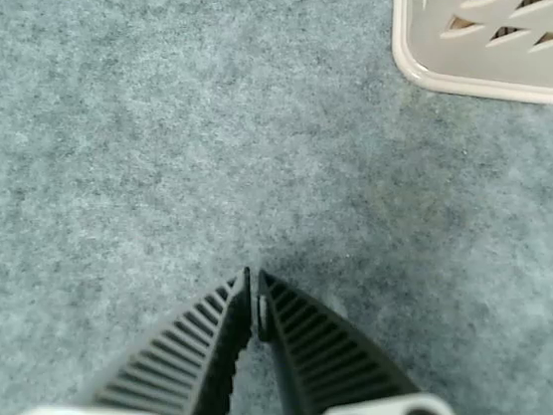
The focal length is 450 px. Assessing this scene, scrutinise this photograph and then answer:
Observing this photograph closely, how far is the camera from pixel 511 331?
0.154 meters

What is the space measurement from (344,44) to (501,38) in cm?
5.3

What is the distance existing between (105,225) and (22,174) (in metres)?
0.032

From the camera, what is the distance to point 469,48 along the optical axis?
16.0 centimetres

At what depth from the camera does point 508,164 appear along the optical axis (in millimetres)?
162

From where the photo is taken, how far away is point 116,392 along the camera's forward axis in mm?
84

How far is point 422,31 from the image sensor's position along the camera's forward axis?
0.158m

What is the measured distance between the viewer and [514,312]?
15.5 cm

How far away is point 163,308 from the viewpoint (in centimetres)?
14.2

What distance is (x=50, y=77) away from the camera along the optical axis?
0.512 ft

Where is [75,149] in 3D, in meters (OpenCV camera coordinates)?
(-0.068, -0.020, 0.153)

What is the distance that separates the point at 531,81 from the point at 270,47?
3.83 inches

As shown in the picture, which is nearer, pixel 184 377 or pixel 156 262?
pixel 184 377

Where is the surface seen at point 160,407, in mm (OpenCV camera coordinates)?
(-20, 35, 80)

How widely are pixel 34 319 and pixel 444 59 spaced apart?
6.55 inches

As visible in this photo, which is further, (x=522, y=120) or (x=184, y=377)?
(x=522, y=120)

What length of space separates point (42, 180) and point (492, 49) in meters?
0.161

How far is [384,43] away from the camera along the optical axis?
17.0cm

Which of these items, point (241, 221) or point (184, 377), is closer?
point (184, 377)

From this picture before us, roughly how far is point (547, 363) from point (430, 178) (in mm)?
72

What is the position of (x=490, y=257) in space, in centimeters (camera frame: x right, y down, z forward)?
(7.4, 1.7, 15.7)
